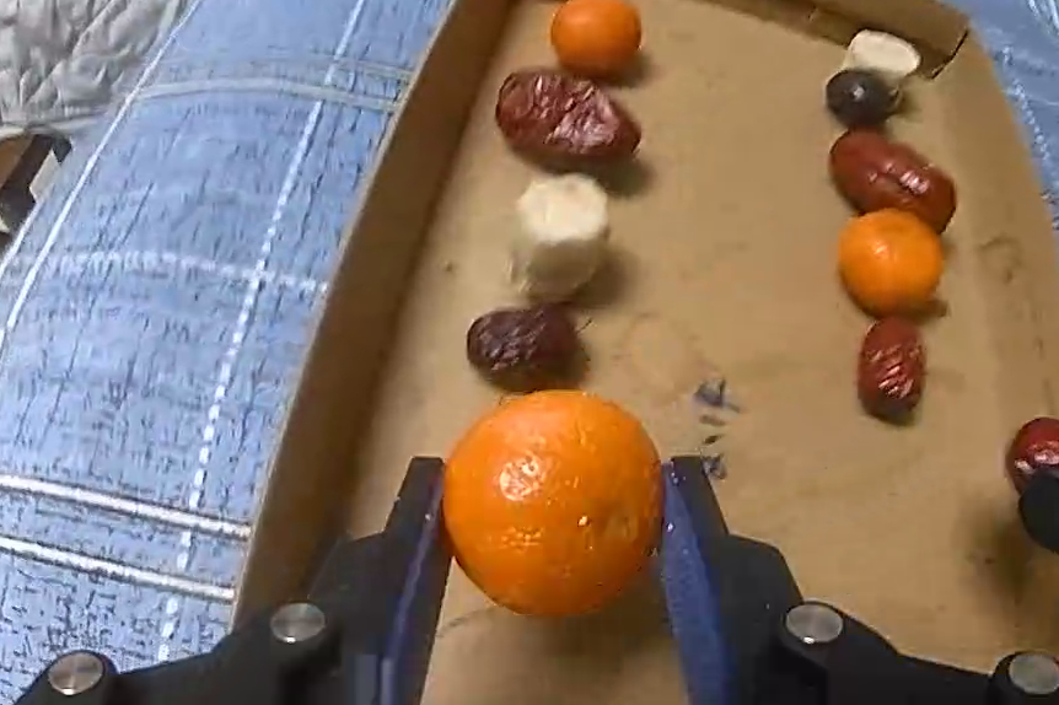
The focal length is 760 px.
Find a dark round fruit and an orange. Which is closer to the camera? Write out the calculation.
Dark round fruit: pixel (859, 98), depth: about 25.5 cm
Orange: pixel (552, 486), depth: about 10.0 cm
Compare the depths: 10.0 < 25.5
Closer: orange
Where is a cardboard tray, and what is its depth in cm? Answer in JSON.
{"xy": [722, 326], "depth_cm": 20.7}
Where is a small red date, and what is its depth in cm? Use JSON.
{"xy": [1043, 442], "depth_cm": 13.6}
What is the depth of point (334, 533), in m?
0.16
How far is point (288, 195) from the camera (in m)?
0.20
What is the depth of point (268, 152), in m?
0.21
